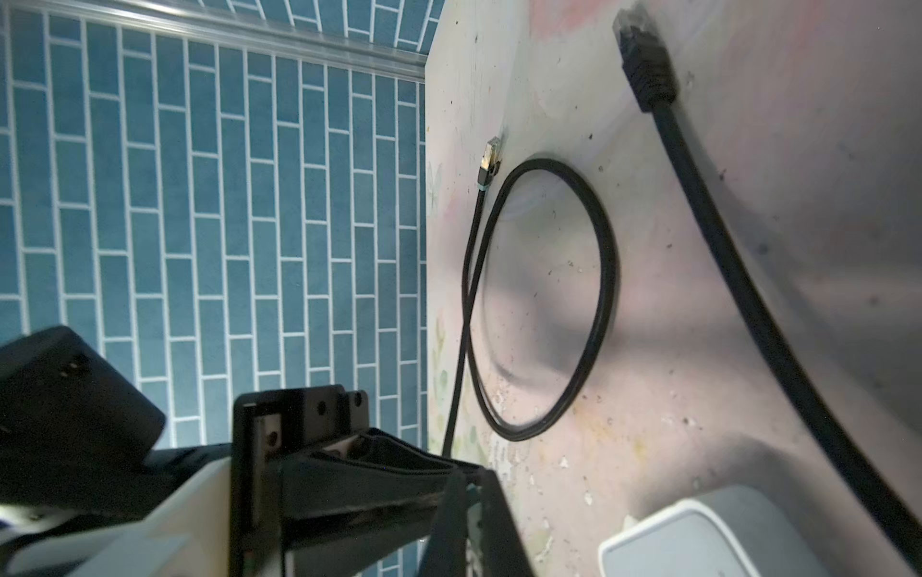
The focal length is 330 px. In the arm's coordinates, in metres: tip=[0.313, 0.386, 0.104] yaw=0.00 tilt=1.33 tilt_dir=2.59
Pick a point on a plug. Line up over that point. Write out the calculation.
Plug: at (645, 55)
Spot straight below the gripper: (692, 453)
Error right in the image ~ 0.002 m
Error up in the image ~ 0.139 m
Image right, in the arm's axes = (cos(yaw), sin(yaw)) = (cos(0.00), sin(0.00)) = (1.000, 0.000)
Image up, in the arm's axes = (-sin(yaw), cos(yaw)) = (0.000, 1.000)
Move = error right * image right + error up * image up = 0.002 * (1.000, 0.000) + 0.139 * (0.000, 1.000) = (0.002, 0.139) m
Target = tip + move = (0.313, 0.386) + (0.002, 0.139) = (0.315, 0.525) m
Distance to move = sqrt(0.002**2 + 0.139**2) = 0.139 m
Already lined up (within 0.02 m)? 0.139 >= 0.02, so no
